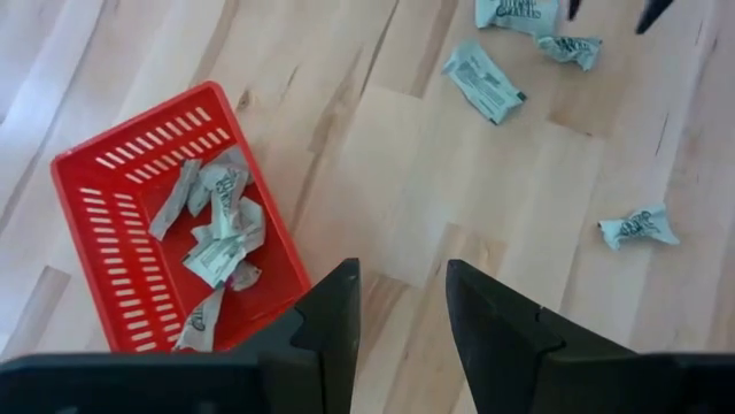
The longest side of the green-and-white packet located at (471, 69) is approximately six centimetres.
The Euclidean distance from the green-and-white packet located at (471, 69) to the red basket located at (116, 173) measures twenty-six centimetres.
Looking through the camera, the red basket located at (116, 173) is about twenty-five centimetres away.
